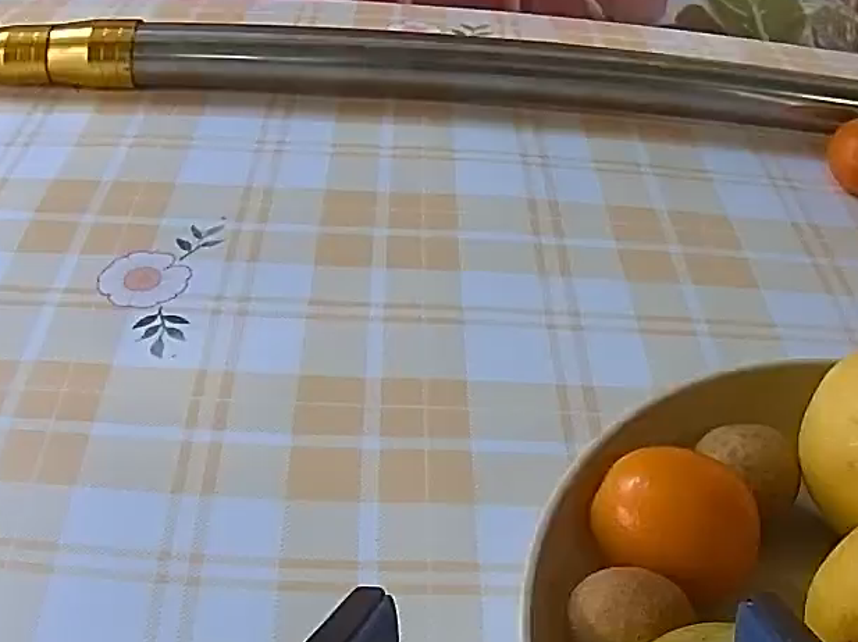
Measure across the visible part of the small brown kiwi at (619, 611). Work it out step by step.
Physical size ≈ 2.4 cm
Endpoints: (573, 641), (670, 580)
Size in pixels = √((670 − 573)² + (641 − 580)²) = 115 px
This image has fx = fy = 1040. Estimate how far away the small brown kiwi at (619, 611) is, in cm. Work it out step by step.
Depth = focal length × physical size ÷ size in pixels = 1040 × 2.4 ÷ 115 = 21.7 cm
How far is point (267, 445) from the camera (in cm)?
27.3
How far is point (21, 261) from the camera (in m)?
0.32
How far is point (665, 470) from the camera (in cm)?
23.5
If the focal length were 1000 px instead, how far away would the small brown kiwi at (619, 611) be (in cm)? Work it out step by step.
Depth = focal length × physical size ÷ size in pixels = 1000 × 2.4 ÷ 115 = 20.9 cm
